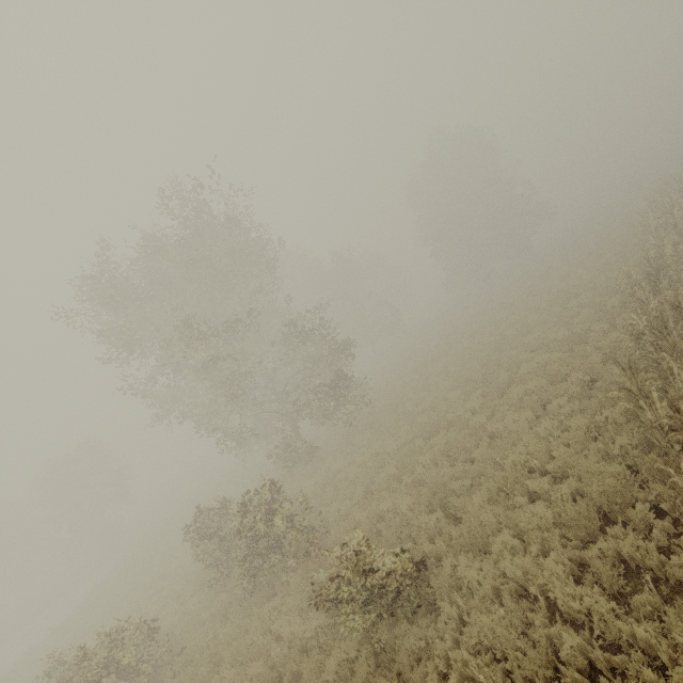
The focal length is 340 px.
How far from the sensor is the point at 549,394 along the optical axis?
10.9m

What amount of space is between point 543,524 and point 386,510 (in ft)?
16.7

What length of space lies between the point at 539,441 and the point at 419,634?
5848mm

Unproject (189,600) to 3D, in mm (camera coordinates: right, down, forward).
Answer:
(-5932, 10094, 13320)

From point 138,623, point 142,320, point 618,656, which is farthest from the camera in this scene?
point 142,320

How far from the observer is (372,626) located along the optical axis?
683 cm

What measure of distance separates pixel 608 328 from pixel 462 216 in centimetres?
2878

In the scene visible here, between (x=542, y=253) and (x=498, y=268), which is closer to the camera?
(x=542, y=253)

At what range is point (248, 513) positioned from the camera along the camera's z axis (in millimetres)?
10766

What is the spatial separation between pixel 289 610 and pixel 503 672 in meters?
5.73

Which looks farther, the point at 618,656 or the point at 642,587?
the point at 642,587

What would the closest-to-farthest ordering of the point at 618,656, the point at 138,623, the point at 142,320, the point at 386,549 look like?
the point at 618,656, the point at 386,549, the point at 138,623, the point at 142,320

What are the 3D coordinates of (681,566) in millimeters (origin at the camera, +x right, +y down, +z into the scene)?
(5035, 3328, 5059)

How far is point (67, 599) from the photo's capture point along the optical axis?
2911 cm

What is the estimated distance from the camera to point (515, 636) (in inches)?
213

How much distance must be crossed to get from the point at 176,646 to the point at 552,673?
11.7 meters

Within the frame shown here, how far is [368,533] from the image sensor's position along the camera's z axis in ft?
33.7

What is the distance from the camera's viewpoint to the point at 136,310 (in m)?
18.5

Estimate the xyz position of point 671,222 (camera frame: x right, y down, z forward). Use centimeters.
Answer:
(1603, -578, 1658)

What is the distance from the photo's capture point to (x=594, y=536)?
632 centimetres

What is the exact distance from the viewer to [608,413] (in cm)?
828

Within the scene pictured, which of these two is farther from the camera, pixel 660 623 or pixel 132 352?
pixel 132 352
